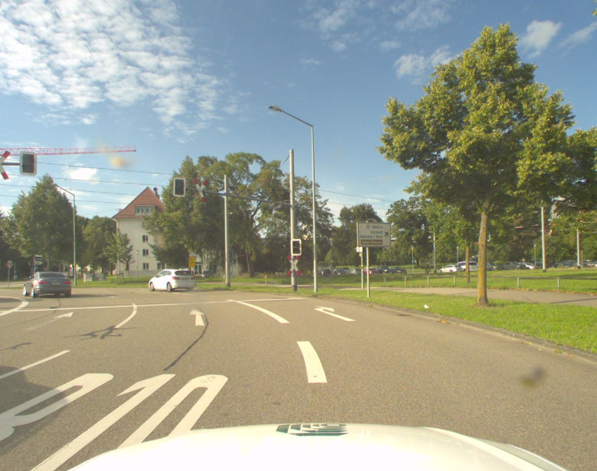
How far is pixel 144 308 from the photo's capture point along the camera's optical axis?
16219 millimetres

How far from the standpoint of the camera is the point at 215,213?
37485mm

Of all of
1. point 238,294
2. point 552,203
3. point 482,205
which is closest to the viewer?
point 552,203

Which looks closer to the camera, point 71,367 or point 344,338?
point 71,367

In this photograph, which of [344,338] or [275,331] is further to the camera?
[275,331]

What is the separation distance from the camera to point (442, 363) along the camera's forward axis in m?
6.42

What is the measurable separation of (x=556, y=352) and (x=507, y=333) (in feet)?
5.72

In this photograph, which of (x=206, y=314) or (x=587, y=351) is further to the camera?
(x=206, y=314)

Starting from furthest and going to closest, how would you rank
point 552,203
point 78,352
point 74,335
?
1. point 552,203
2. point 74,335
3. point 78,352

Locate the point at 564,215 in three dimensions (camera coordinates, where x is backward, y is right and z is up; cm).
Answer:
(-1257, 791, 56)

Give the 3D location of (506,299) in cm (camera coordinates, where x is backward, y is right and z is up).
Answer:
(-1637, 813, -248)

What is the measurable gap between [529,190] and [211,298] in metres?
15.3

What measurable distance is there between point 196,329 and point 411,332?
16.8 feet

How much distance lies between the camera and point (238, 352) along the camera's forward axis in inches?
289

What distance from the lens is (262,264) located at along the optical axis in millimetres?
58341

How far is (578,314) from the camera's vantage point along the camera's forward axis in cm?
1123

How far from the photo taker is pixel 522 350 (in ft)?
23.9

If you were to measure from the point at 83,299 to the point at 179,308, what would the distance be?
31.2 feet

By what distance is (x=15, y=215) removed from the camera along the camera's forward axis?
44846mm

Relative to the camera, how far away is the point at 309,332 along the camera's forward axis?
32.0 ft

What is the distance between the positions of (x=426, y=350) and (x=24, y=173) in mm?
18862

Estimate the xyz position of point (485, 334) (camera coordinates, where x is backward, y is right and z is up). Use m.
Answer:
(-9.05, 4.06, -2.13)

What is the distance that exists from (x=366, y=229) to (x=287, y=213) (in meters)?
30.8
